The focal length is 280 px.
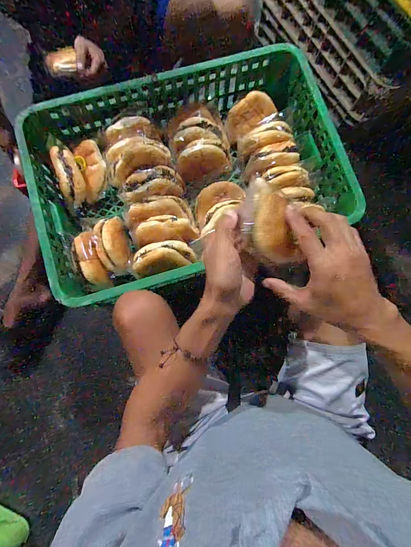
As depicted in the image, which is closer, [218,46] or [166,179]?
[166,179]

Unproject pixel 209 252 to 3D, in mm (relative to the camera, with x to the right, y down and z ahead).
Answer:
(7, -43, 574)

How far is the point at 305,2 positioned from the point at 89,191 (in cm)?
83.1

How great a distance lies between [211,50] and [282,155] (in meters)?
0.346

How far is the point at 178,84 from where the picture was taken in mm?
606

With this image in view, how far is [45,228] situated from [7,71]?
0.292 meters

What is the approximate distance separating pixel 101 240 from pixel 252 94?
47.5 cm

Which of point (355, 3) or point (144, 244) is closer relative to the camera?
point (144, 244)

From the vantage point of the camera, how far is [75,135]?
2.030 ft

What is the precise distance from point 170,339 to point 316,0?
1.005 metres

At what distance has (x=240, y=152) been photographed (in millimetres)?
649

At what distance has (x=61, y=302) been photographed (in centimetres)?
49.3

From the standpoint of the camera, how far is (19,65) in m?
0.520

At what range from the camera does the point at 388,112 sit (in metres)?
0.758

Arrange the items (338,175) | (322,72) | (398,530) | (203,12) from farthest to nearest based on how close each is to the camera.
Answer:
(322,72) → (203,12) → (338,175) → (398,530)

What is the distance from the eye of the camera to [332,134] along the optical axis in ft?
1.862

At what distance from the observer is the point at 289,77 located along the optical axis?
24.33 inches

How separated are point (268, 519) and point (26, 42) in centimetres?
79.3

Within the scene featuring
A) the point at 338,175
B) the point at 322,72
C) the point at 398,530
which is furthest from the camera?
the point at 322,72

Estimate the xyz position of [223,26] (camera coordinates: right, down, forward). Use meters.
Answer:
(0.042, -0.586, 0.655)

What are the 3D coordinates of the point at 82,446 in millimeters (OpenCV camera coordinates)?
(-158, 224, 356)

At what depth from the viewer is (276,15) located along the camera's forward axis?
0.919m

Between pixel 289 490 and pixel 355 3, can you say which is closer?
pixel 289 490
